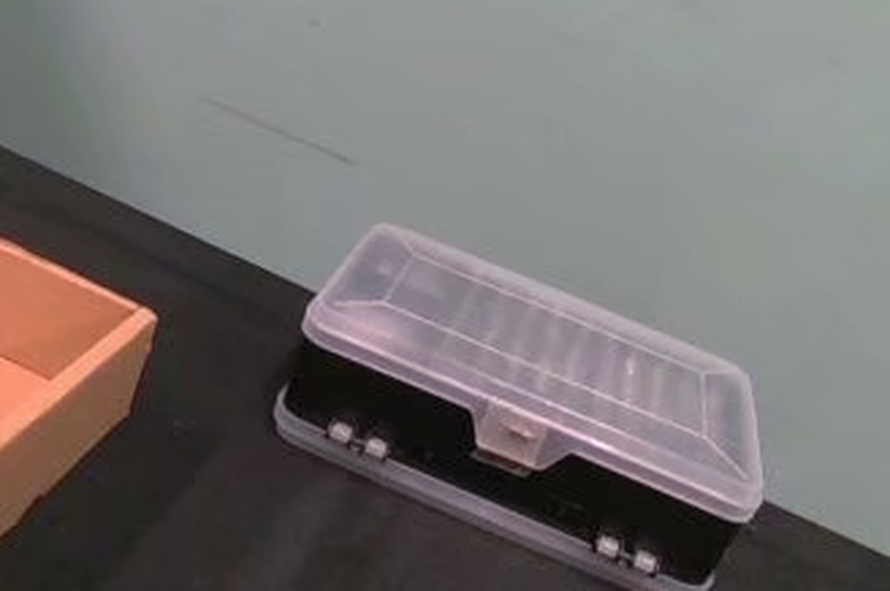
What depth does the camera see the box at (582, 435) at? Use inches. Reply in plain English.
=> The depth of the box at (582, 435) is 13.1 in.
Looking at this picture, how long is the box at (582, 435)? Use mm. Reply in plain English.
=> The longest side of the box at (582, 435) is approximately 152 mm.
